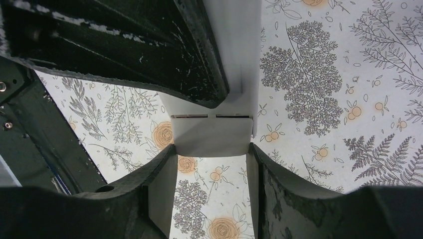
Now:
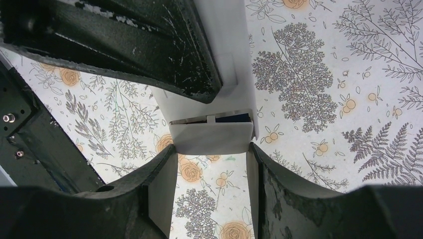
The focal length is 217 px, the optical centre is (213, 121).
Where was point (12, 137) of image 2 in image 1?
[2, 107]
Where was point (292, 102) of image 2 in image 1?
[297, 102]
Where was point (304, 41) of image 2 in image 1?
[317, 41]
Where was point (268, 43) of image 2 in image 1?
[280, 38]
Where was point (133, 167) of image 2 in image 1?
[127, 151]
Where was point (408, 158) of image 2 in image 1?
[406, 171]
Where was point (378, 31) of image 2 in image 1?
[394, 39]
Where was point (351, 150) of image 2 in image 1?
[351, 157]
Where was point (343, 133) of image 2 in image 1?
[345, 140]
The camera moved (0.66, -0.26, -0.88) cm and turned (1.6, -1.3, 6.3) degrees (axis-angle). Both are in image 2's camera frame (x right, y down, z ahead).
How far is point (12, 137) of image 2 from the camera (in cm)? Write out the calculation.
Match in image 1: (2, 107)
Lens distortion: small
With the camera's turn undone = (2, 107) rotated by (-1.6, 1.3, -6.3) degrees = (11, 136)
Disparity in x = 11 - 12 = -1 px, too small to triangulate
Depth: about 31.9 cm
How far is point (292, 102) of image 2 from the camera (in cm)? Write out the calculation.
Match in image 1: (297, 102)
Lens distortion: small
With the camera's turn undone = (297, 102) rotated by (-1.6, 1.3, -6.3) degrees = (300, 99)
Disparity in x = 300 - 292 = 8 px, too small to triangulate
Depth: about 26.0 cm
